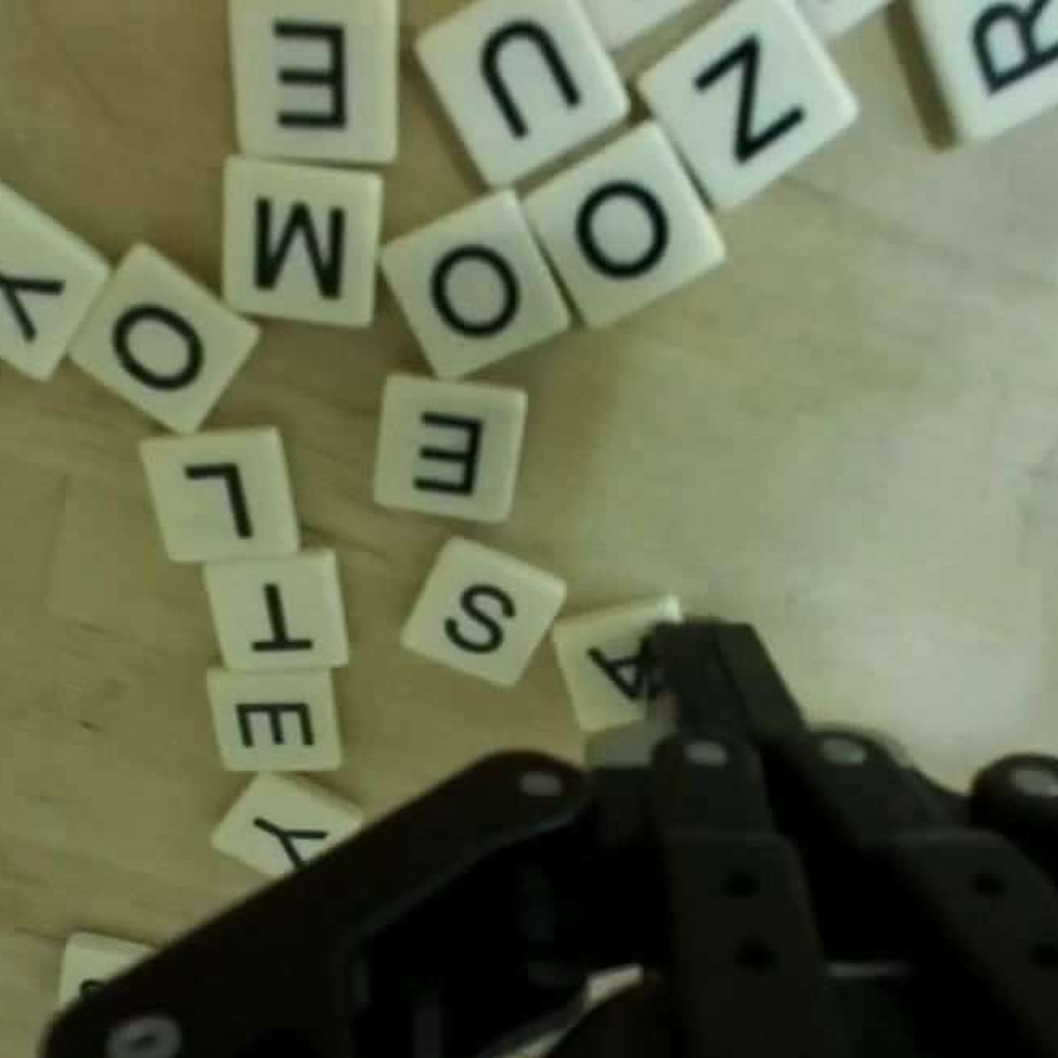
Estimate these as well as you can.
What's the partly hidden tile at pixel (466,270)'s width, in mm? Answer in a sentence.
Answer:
The breadth of the partly hidden tile at pixel (466,270) is about 18 mm.
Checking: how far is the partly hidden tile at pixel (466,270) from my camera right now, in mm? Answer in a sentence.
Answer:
The partly hidden tile at pixel (466,270) sits 145 mm from the camera.
